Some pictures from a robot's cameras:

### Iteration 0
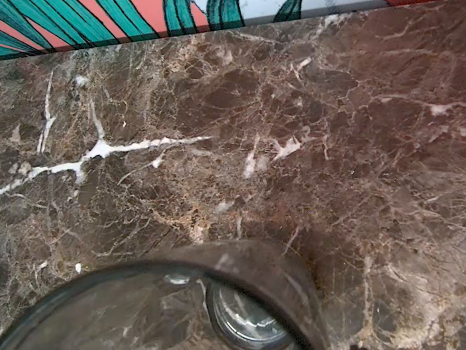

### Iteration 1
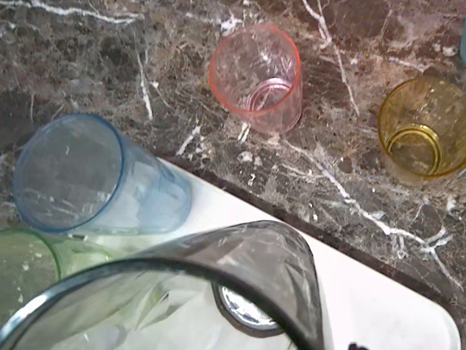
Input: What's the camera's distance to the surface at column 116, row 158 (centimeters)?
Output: 29.5 cm
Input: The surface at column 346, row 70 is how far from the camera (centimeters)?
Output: 40.0 cm
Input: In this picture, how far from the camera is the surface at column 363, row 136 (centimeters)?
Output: 37.8 cm
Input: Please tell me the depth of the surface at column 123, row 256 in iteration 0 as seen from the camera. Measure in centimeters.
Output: 29.4 cm
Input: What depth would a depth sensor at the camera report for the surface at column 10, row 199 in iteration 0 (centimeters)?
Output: 37.2 cm
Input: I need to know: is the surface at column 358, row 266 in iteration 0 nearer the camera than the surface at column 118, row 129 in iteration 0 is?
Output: yes
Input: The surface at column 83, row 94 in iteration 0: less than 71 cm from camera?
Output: yes
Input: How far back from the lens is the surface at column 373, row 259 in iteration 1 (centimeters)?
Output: 34.8 cm
